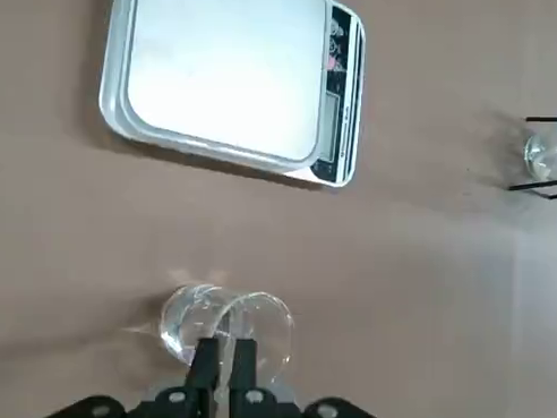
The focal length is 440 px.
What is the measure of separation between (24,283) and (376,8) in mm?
369

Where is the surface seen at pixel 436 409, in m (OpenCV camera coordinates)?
(0.161, 0.205, 0.450)

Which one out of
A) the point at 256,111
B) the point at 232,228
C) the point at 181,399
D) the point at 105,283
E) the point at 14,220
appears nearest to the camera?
the point at 181,399

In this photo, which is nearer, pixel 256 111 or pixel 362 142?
pixel 256 111

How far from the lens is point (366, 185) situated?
1.301 feet

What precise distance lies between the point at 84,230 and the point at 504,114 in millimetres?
501

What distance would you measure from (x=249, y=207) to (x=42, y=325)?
15.5 cm

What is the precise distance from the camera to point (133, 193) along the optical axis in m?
0.27

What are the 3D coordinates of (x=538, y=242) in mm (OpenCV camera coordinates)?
(339, 45, 591)

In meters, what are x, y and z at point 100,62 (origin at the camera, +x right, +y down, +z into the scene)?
(-0.108, -0.088, 0.261)

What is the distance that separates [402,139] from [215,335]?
0.880 feet

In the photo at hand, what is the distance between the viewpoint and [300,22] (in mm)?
311

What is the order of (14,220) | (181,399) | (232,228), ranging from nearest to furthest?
(181,399) < (14,220) < (232,228)

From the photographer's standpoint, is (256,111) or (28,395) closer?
(28,395)

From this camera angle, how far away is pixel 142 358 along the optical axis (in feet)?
0.89

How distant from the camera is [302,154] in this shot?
309 millimetres

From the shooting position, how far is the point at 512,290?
1.797 ft

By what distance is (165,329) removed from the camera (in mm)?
272

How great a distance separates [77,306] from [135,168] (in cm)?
9.0

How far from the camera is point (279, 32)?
299 millimetres

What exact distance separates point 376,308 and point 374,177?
0.12 metres

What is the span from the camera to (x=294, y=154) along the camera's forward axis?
30.4 cm

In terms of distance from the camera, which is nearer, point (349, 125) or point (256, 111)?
point (256, 111)
